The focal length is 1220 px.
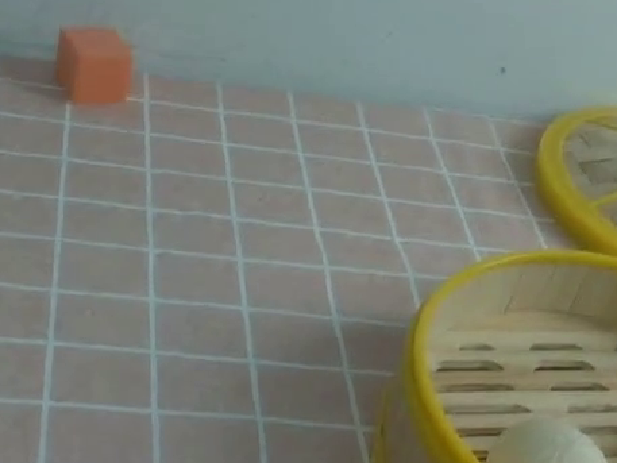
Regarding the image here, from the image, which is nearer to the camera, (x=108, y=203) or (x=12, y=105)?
(x=108, y=203)

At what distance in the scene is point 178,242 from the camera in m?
0.65

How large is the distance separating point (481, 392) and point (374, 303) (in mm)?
102

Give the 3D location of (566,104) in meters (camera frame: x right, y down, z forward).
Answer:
(0.179, -0.088, 0.851)

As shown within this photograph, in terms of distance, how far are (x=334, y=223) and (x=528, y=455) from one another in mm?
246

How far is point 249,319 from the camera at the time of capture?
614 millimetres

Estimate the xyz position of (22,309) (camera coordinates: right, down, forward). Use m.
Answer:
(-0.137, 0.037, 0.580)

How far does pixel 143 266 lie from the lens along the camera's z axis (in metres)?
0.63

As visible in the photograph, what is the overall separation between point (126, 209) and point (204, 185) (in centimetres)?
5.7

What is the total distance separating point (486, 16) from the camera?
80.0cm

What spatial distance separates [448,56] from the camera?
815 mm

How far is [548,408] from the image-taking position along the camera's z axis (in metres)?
0.57

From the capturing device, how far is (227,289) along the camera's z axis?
24.83 inches

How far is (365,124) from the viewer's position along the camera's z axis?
0.81 meters

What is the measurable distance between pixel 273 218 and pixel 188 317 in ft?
0.36

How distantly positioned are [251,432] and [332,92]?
33.2cm

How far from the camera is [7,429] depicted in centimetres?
51.6

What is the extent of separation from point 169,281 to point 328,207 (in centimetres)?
13.0

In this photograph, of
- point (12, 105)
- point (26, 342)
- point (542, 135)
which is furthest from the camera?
point (542, 135)

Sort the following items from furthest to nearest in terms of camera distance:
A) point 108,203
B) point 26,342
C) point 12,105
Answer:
1. point 12,105
2. point 108,203
3. point 26,342

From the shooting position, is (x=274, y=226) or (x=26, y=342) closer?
(x=26, y=342)

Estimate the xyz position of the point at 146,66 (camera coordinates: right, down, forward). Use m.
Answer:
(-0.106, -0.108, 0.790)
